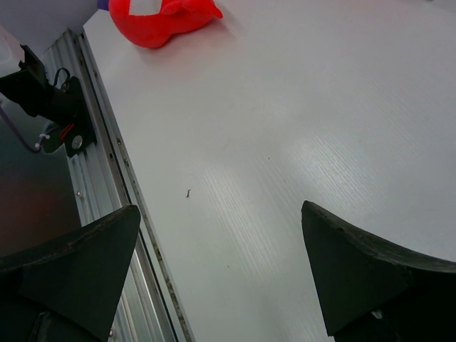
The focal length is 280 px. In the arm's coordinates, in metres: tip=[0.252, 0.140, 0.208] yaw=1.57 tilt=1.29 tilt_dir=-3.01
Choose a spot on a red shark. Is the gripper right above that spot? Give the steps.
Red shark: pixel (179, 16)
Where the gripper would land: (298, 248)
Offset right in the picture ~ -0.136 m
Offset up in the picture ~ 0.363 m
Picture right, in the arm's axes = (cos(yaw), sin(yaw)) = (cos(1.57), sin(1.57)) = (0.001, 1.000)
Picture up, in the arm's axes = (-sin(yaw), cos(yaw)) = (-1.000, 0.001)
Move = offset right * picture right + offset up * picture up = -0.136 * (0.001, 1.000) + 0.363 * (-1.000, 0.001) = (-0.363, -0.136) m
New position = tip + move = (0.252, 0.140) + (-0.363, -0.136) = (-0.111, 0.004) m
Length of the move = sqrt((-0.363)**2 + (-0.136)**2) = 0.388 m
Lined up (within 0.02 m)? 0.388 >= 0.02, so no
